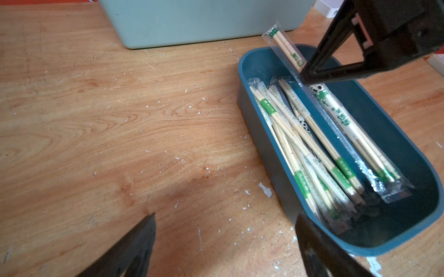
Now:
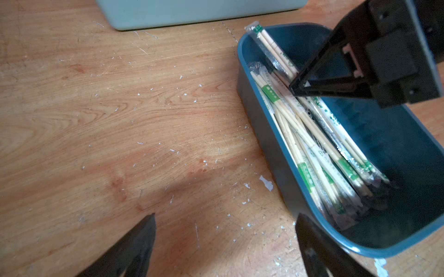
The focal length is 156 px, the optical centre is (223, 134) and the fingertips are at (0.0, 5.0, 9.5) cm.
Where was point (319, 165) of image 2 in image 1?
[314, 173]
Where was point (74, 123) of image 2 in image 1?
[88, 132]
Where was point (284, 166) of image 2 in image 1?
[281, 173]
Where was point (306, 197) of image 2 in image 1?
[302, 202]
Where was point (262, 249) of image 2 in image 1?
[261, 253]
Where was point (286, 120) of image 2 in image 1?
[283, 131]
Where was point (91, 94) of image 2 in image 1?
[103, 106]
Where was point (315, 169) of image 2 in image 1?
[310, 177]
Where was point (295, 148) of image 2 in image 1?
[291, 157]
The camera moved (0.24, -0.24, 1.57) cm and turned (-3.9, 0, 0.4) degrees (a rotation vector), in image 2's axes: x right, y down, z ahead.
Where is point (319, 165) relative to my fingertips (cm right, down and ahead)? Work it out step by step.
In image 1: (314, 173)
Lens distortion: small
With the camera's turn undone = (314, 173) rotated by (3.9, 0, -0.4) degrees = (313, 161)
Disparity in x = 313 - 319 = -6 px, too small to triangulate
Depth ≈ 19.0 cm
Right of the camera ≈ 11.7 cm
Down from the camera ≈ 3.6 cm
Offset = (right, down, depth) - fingertips = (11.7, 3.6, 19.0) - (0.0, 5.0, 9.5) = (11.7, -1.4, 9.5) cm
Between the fingers? no
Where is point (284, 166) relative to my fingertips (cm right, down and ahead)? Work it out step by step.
In image 1: (281, 173)
Lens distortion: small
With the camera's turn undone = (281, 173) rotated by (3.9, 0, -0.4) degrees = (280, 161)
Disparity in y = 161 - 166 = -5 px, too small to triangulate
Depth ≈ 14.7 cm
Right of the camera ≈ 5.7 cm
Down from the camera ≈ 2.8 cm
Offset = (right, down, depth) - fingertips = (5.7, 2.8, 14.7) - (0.0, 5.0, 9.5) = (5.7, -2.2, 5.2) cm
Between the fingers? no
